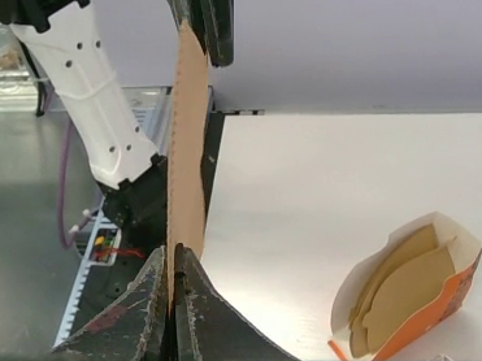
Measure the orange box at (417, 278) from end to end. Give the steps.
Real size ≈ 18.6 cm
Edges: (335, 354), (468, 231)
Size in pixels = √((468 - 335)² + (354 - 231)²) = 181 px
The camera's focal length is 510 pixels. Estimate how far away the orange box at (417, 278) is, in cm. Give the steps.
Depth = focal length · real size / size in pixels = 510 · 18.6 / 181 = 52.4 cm
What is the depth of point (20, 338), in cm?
62.2
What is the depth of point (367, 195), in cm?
67.8
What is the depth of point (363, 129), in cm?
75.5
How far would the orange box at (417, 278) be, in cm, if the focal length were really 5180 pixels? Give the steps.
Depth = focal length · real size / size in pixels = 5180 · 18.6 / 181 = 532.3 cm
